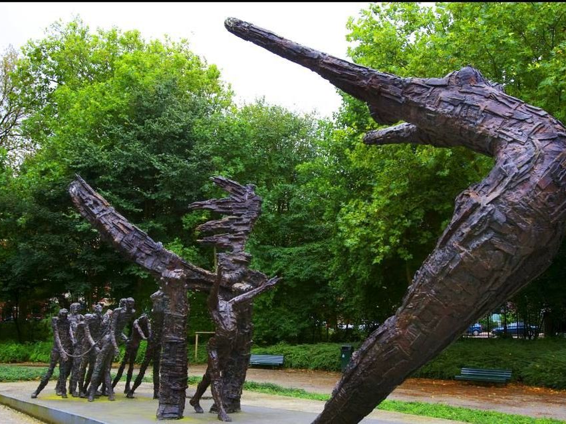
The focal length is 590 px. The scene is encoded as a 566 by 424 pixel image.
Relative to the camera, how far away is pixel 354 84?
3510 mm

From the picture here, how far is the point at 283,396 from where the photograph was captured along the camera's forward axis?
11.9 m

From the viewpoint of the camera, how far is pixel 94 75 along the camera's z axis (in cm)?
2875

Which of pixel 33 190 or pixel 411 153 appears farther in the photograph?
pixel 33 190

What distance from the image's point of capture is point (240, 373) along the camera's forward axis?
27.2 ft

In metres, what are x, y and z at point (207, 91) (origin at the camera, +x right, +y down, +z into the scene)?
(-3.65, -5.86, 28.95)

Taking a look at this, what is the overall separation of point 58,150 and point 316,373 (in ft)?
41.0

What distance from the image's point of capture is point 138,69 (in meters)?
25.5

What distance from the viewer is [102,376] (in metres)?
9.42

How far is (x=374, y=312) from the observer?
21671 millimetres

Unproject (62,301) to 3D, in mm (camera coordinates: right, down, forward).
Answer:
(-8103, 3284, 21954)

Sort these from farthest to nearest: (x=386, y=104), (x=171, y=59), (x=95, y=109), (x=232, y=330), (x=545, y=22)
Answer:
1. (x=171, y=59)
2. (x=95, y=109)
3. (x=545, y=22)
4. (x=232, y=330)
5. (x=386, y=104)

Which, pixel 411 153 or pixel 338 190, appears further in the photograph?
pixel 338 190

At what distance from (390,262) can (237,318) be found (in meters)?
12.3

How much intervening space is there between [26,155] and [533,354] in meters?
25.0

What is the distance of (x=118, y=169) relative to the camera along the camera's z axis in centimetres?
2026

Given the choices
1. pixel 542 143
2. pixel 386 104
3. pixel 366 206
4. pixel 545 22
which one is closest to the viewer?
pixel 542 143

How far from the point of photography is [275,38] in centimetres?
365

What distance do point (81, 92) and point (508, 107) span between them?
2345cm

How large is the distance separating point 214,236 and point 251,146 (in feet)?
47.3

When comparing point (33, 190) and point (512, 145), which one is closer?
point (512, 145)

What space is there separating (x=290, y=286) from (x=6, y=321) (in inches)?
559

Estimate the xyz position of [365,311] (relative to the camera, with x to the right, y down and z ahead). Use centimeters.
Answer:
(296, 357, 2129)
